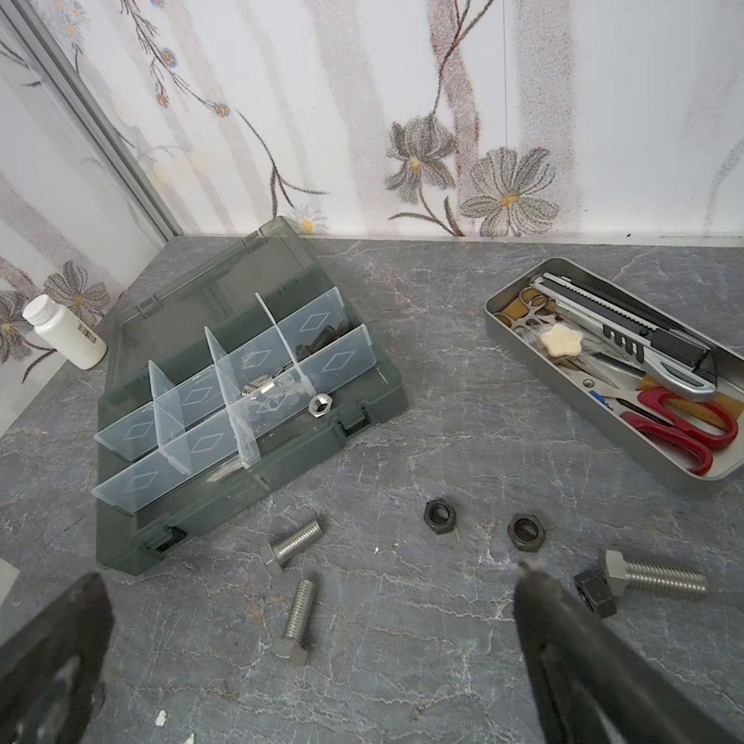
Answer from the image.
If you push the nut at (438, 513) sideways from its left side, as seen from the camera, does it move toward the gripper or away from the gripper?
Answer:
away from the gripper
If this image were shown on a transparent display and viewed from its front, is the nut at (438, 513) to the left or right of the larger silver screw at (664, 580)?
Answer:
left
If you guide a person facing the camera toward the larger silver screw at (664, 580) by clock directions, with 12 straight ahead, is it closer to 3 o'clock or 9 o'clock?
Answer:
9 o'clock
